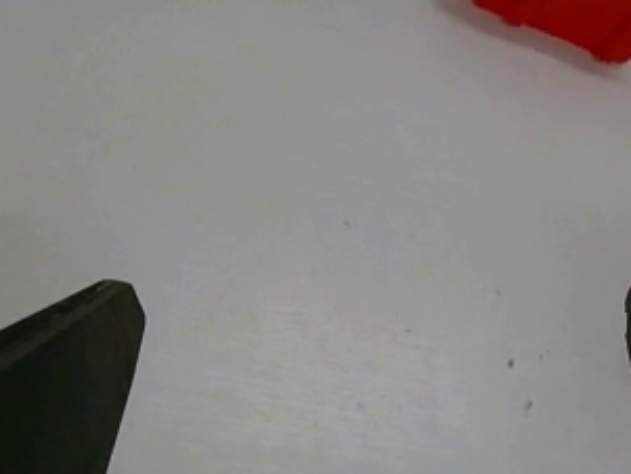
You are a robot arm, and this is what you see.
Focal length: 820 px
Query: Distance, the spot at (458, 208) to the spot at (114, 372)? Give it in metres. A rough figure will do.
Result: approximately 0.40 m
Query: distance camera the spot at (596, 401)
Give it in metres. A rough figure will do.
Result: approximately 0.50 m
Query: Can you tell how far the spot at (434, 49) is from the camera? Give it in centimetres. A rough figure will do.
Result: approximately 58 cm
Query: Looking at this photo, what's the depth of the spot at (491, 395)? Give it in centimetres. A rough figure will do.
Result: approximately 48 cm
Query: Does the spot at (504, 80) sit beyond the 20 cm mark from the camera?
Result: yes
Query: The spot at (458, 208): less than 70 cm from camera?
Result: yes
